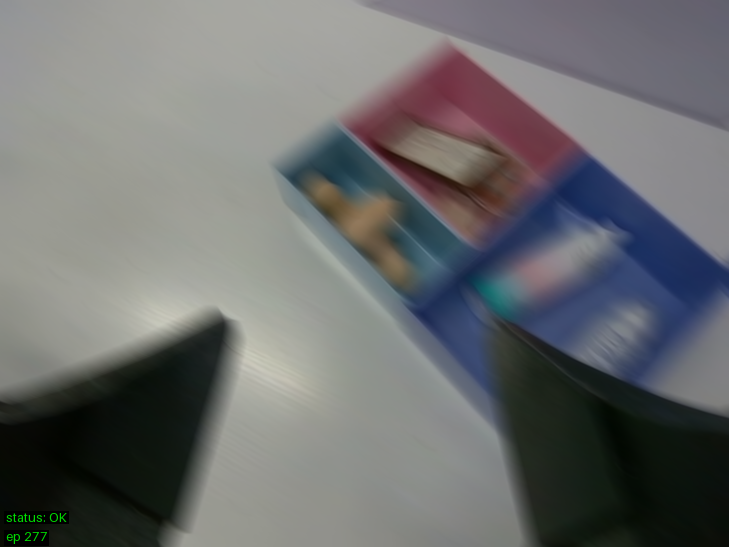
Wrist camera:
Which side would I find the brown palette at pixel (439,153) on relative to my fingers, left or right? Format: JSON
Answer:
{"estimate": "right"}
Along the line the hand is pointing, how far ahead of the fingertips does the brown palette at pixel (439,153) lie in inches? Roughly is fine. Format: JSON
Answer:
{"estimate_in": 11}
